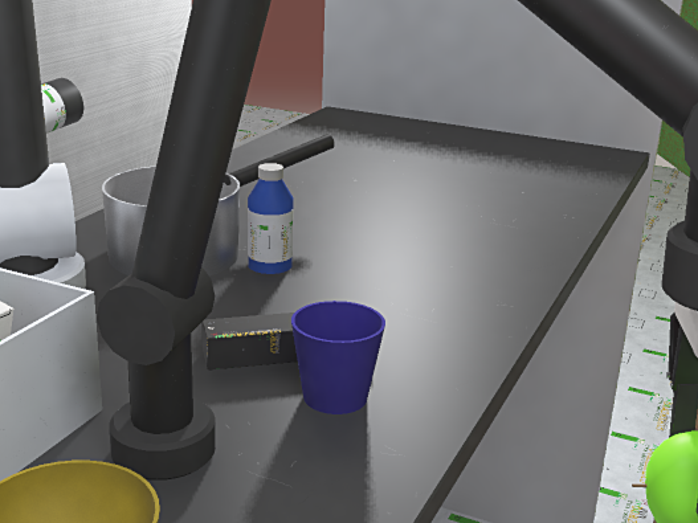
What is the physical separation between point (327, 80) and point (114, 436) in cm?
132.6

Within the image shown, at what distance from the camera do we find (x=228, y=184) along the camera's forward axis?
1244 mm

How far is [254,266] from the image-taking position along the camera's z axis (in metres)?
1.19

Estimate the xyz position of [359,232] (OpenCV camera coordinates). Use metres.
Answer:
(0.015, -0.040, 1.333)

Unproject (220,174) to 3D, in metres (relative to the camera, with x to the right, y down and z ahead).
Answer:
(-0.094, -0.064, 0.702)

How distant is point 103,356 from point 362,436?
29.3cm

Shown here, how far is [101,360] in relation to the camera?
0.97m

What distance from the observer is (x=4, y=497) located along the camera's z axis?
2.276 ft

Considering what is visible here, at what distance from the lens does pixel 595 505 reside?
6.789 feet

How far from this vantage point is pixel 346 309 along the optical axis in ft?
3.04

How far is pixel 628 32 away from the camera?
56.2cm

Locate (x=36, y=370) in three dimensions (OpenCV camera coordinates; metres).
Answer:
(-0.257, 0.089, 0.783)

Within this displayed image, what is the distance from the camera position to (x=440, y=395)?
0.93m

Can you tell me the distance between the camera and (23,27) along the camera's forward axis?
1015mm
